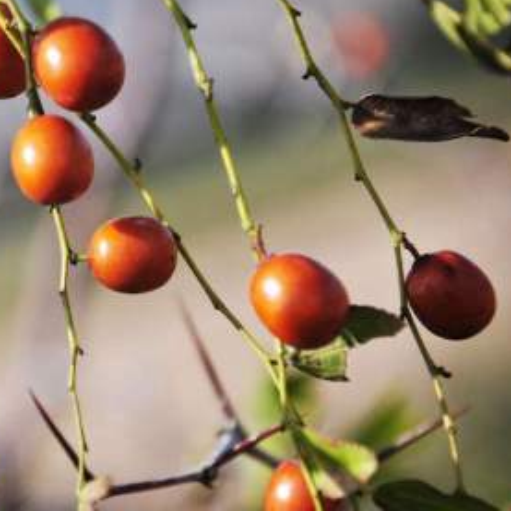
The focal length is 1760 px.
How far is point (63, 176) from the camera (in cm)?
31.2
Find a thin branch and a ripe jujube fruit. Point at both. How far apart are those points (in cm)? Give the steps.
Thin branch: at (356, 165), depth ~ 32.0 cm
Ripe jujube fruit: at (299, 299), depth ~ 29.7 cm
Gap in the image plane ~ 2.7 cm
Depth gap = 32.0 - 29.7 = 2.3 cm
Distance = sqrt(gap in the image plane**2 + depth gap**2) = sqrt(2.7**2 + 2.3**2) = 3.5 cm
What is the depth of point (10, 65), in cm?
32.2
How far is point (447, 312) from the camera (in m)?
0.31
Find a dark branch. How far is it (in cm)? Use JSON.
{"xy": [203, 471], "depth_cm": 31.8}
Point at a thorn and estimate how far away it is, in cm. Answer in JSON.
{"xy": [58, 434], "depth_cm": 31.2}
